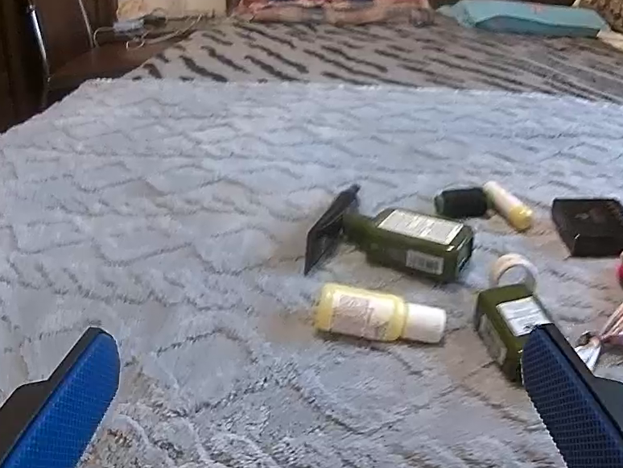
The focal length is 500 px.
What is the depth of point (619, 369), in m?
0.253
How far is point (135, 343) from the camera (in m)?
0.283
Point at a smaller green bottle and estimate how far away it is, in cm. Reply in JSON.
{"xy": [509, 325], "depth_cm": 27.0}
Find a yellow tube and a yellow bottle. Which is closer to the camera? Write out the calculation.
Yellow tube: at (509, 206), depth ≈ 42.7 cm
Yellow bottle: at (376, 315), depth ≈ 28.9 cm
Compare the depths: 28.9 < 42.7
Answer: yellow bottle
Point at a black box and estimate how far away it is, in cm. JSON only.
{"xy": [593, 226], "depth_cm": 38.0}
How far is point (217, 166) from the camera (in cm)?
52.4
